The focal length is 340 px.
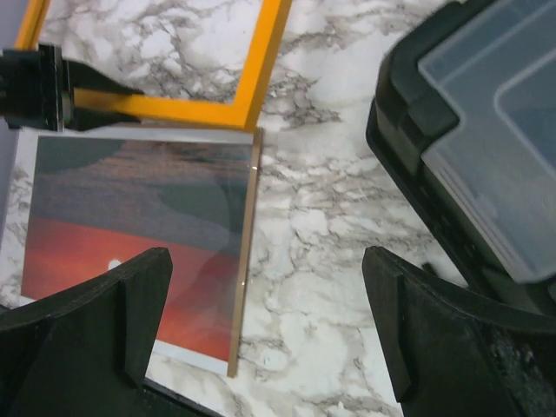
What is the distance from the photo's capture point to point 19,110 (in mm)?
314

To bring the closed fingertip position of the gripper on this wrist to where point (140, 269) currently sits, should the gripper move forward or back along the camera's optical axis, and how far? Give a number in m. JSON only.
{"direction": "back", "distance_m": 0.033}

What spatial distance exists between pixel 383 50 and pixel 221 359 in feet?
1.32

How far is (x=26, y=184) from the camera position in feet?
1.86

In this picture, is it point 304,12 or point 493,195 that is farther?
point 304,12

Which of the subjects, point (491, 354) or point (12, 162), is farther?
point (12, 162)

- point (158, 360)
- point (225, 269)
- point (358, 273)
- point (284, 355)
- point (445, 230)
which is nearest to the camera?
point (445, 230)

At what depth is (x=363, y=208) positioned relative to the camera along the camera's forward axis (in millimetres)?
365

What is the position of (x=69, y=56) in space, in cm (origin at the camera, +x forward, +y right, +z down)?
(53.9, -33.6, -24.5)

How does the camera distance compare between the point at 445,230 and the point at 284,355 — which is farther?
the point at 284,355

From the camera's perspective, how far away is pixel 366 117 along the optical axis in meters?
0.37

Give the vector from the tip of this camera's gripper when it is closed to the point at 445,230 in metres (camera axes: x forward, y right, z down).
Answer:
(0.080, 0.117, -0.006)

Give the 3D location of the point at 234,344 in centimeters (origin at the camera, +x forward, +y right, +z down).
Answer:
(41.2, -5.6, 16.3)

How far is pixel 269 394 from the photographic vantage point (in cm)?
39.7

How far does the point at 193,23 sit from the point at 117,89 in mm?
164

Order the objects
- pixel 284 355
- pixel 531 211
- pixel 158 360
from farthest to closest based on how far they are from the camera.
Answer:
pixel 158 360
pixel 284 355
pixel 531 211

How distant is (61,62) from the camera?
314 mm

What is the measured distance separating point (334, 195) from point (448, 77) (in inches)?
9.16

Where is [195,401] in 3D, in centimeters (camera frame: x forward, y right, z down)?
(43.7, -11.0, 24.7)

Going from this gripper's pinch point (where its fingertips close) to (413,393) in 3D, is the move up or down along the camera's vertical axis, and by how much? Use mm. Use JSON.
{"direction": "down", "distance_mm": 33}

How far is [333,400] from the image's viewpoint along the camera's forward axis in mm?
370

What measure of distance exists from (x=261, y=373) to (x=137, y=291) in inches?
13.13

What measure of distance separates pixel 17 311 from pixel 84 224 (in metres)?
0.49

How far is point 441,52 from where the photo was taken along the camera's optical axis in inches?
5.91

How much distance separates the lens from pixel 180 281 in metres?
0.44

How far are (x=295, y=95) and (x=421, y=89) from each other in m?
0.26

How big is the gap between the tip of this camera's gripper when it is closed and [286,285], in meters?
0.25
